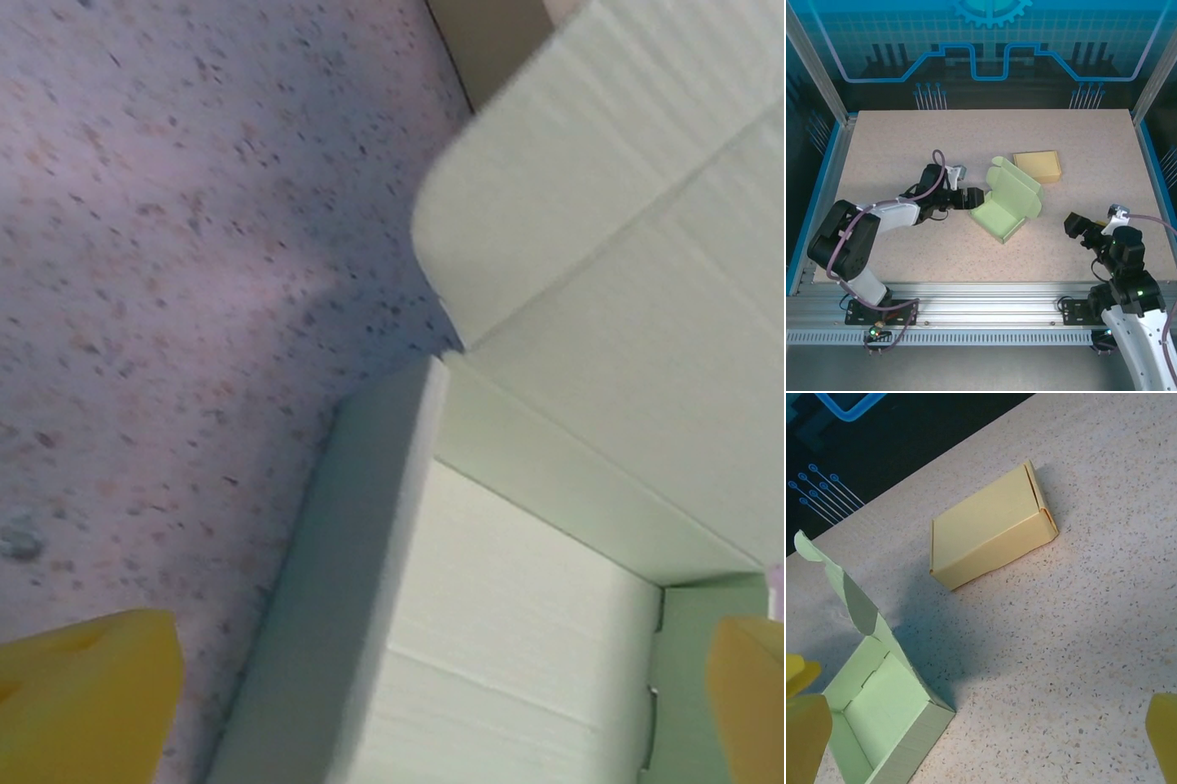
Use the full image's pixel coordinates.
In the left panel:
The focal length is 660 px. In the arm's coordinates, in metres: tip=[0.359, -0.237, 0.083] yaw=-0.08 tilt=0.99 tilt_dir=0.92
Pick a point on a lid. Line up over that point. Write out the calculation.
Lid: pixel (705, 289)
Spot straight below the gripper: (239, 634)
Gap right in the image ≈ 0.050 m
Gap up in the image ≈ 0.065 m
Image right, in the arm's axes = (cos(yaw), sin(yaw)) = (cos(-0.08), sin(-0.08)) = (0.997, -0.080)
Image up, in the arm's axes = (-sin(yaw), cos(yaw)) = (0.080, 0.997)
Move = gap right · image right + gap up · image up = 0.050 · (0.997, -0.080) + 0.065 · (0.080, 0.997) = (0.055, 0.061) m
New position = tip + move = (0.359, -0.237) + (0.055, 0.061) = (0.414, -0.176) m
Length of the move = √(0.055² + 0.061²) = 0.082 m
Lined up before the move (within 0.02 m)? 0.082 ≥ 0.02, so no
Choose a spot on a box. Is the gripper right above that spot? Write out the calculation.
Box: pixel (535, 627)
Spot straight below the gripper: (239, 634)
Gap right in the image ≈ 0.094 m
Gap up in the image ≈ 0.001 m
Image right, in the arm's axes = (cos(yaw), sin(yaw)) = (cos(-0.08), sin(-0.08)) = (0.997, -0.080)
Image up, in the arm's axes = (-sin(yaw), cos(yaw)) = (0.080, 0.997)
Move = gap right · image right + gap up · image up = 0.094 · (0.997, -0.080) + 0.001 · (0.080, 0.997) = (0.094, -0.007) m
New position = tip + move = (0.359, -0.237) + (0.094, -0.007) = (0.453, -0.244) m
Length of the move = √(0.094² + (-0.007)²) = 0.094 m
Lined up (within 0.02 m)? 0.094 ≥ 0.02, so no
